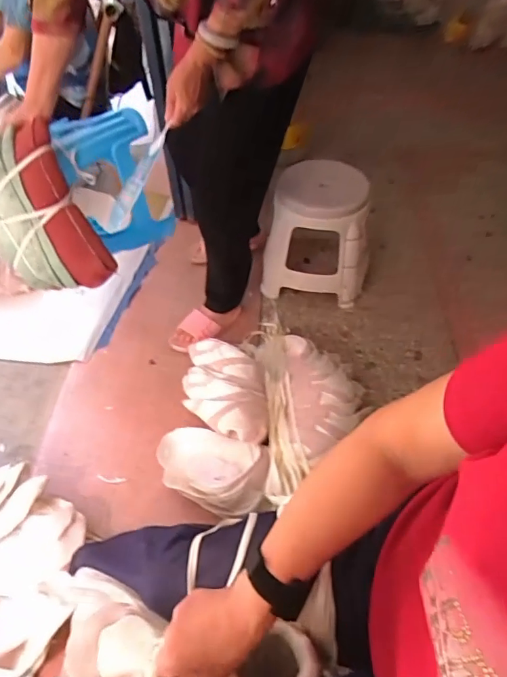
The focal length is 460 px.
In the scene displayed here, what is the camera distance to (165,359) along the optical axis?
1255 mm

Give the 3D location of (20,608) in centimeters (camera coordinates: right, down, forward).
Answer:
(-42.2, 49.0, 82.7)

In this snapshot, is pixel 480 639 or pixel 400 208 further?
pixel 400 208

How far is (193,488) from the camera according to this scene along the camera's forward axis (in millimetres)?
902

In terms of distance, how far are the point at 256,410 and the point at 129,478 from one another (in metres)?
0.341

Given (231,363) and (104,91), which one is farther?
(104,91)

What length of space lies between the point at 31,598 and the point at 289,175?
113.3 cm

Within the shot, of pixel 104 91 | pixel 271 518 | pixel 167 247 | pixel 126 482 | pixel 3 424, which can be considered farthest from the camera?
pixel 104 91

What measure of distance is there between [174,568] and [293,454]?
1.365 ft

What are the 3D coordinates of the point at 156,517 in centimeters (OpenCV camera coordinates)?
(-21.3, 39.6, 100.7)

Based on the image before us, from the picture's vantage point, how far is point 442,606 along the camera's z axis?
0.253m

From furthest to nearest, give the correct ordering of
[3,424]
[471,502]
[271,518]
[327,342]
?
1. [327,342]
2. [3,424]
3. [271,518]
4. [471,502]

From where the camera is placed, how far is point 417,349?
1276 mm

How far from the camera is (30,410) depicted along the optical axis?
118.3 centimetres

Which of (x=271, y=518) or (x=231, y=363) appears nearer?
(x=271, y=518)

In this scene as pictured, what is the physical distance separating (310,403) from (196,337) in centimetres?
42.8

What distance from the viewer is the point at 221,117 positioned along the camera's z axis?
0.873 metres

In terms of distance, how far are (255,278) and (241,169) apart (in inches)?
15.01

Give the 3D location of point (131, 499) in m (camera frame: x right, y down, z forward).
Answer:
(-0.272, 0.358, 1.012)

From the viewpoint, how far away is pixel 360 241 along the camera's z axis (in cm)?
124.4

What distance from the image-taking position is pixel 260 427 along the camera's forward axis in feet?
3.151

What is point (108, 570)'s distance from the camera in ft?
2.061

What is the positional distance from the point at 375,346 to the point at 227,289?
46.0cm
